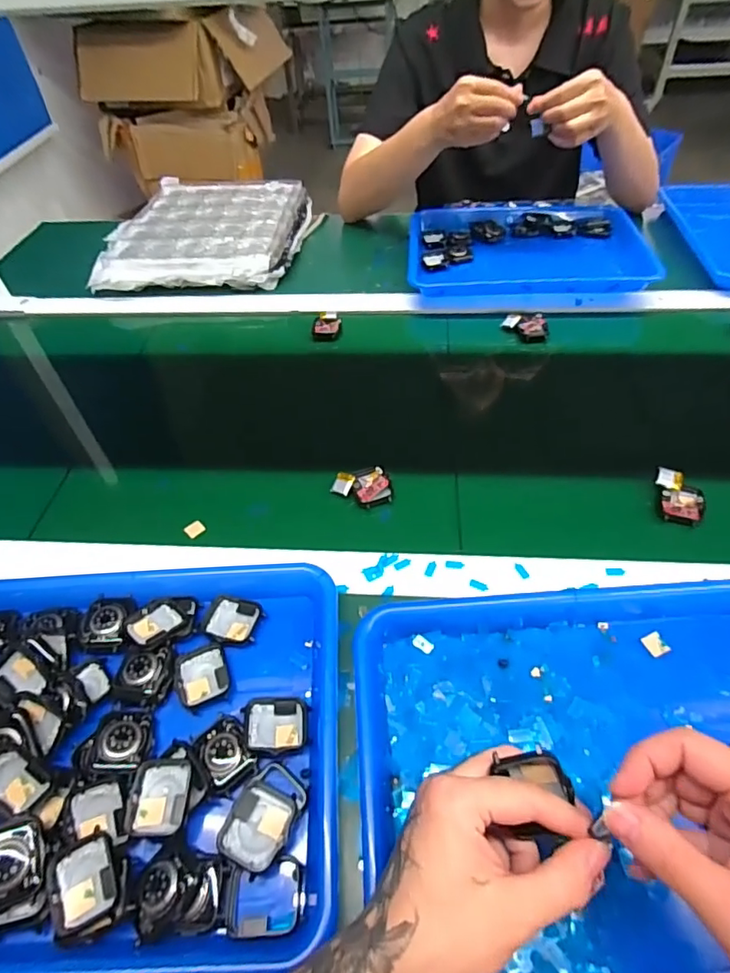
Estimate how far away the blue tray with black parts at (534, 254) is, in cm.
80.8
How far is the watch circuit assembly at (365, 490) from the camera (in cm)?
51.0
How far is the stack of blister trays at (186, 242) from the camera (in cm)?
87.1
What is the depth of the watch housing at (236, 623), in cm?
42.2
